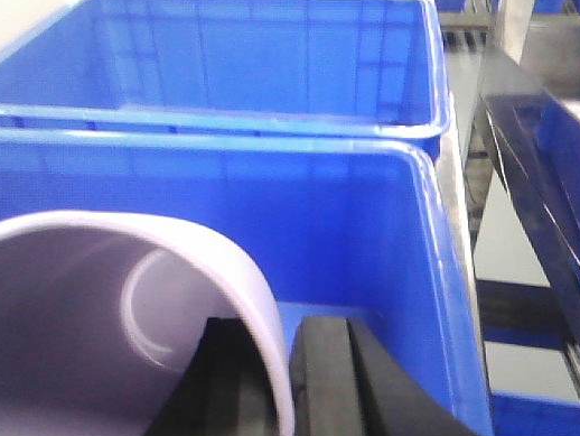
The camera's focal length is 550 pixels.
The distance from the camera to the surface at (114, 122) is 43.1 centimetres.
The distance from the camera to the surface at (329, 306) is 47.3 centimetres.
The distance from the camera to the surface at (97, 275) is 16.0 centimetres.
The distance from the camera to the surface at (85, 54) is 65.7 centimetres.
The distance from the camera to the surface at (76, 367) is 15.2 centimetres.
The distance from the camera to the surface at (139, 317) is 18.0 centimetres.
